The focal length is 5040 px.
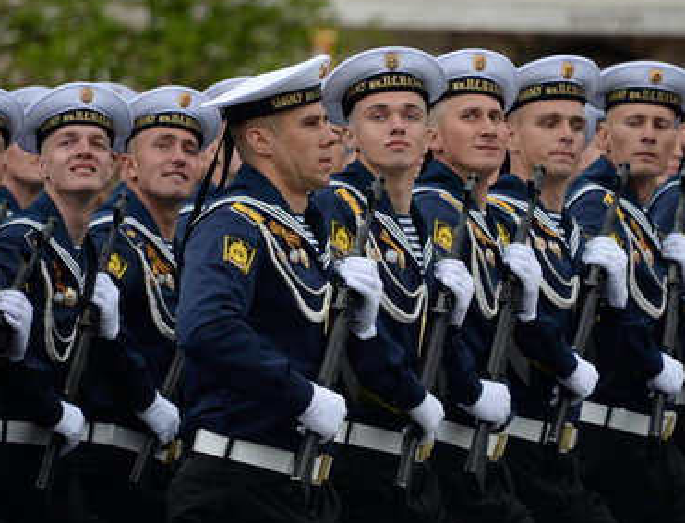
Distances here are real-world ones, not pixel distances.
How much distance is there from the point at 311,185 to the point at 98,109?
3925 millimetres

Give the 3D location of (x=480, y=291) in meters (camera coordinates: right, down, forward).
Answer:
(0.42, 0.09, 15.39)

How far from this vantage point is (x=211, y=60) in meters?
40.9

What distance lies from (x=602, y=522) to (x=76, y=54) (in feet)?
81.3

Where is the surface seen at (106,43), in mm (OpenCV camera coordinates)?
(-1879, -1732, 40107)

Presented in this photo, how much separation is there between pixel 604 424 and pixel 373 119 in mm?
1718

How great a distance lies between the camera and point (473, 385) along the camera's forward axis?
14.8m

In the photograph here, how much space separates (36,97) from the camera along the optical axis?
18346 millimetres

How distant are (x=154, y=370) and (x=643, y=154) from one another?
1905 millimetres

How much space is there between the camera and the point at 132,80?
134ft

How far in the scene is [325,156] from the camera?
542 inches

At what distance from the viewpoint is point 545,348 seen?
1567cm

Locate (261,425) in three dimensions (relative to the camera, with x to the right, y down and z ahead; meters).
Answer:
(-0.21, 0.43, 13.09)

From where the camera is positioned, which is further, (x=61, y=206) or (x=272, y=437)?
(x=61, y=206)

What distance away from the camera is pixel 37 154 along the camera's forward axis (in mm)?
18515

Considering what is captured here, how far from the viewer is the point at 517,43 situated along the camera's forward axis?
2037 inches

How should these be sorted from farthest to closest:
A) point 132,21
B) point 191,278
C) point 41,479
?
point 132,21 > point 41,479 > point 191,278

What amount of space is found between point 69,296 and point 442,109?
1.36 m

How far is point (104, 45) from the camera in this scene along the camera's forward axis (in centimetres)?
3989

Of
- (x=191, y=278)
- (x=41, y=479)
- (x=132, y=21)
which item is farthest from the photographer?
(x=132, y=21)

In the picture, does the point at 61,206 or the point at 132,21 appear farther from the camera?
the point at 132,21

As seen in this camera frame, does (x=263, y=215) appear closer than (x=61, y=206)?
Yes

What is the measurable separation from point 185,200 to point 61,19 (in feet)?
73.1
